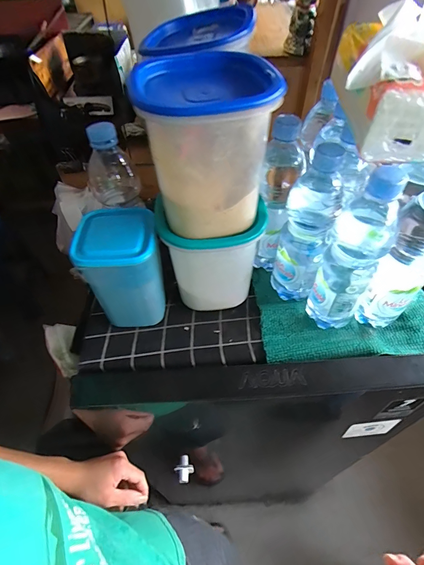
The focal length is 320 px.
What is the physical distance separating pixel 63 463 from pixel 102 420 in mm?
87

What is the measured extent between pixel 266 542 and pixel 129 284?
131.6 centimetres

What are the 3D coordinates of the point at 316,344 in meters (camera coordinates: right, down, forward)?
(0.146, 0.087, 0.453)

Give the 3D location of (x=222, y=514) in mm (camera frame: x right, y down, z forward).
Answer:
(42, 917, 1275)

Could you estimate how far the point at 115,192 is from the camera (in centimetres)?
46.2

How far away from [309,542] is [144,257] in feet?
4.440

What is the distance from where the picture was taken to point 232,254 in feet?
1.290

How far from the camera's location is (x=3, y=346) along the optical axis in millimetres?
1569

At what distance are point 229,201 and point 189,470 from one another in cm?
64.7

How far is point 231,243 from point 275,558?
53.41 inches

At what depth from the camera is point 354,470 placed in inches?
49.20

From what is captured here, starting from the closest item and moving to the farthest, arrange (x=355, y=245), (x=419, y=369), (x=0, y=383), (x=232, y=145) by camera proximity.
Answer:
(x=232, y=145) < (x=355, y=245) < (x=419, y=369) < (x=0, y=383)

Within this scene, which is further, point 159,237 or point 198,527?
point 198,527

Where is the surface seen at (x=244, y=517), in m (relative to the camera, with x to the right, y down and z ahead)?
(0.128, 0.924, 1.269)

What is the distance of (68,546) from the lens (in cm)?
26.5

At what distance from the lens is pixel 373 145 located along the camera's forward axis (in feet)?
1.019

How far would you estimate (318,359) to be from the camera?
1.425ft

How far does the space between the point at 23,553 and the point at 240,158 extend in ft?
1.172

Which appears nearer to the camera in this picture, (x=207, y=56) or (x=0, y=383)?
(x=207, y=56)

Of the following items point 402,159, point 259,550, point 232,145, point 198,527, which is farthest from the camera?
point 259,550

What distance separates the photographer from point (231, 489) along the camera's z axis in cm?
126.6

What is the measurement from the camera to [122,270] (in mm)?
375

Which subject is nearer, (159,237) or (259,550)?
(159,237)
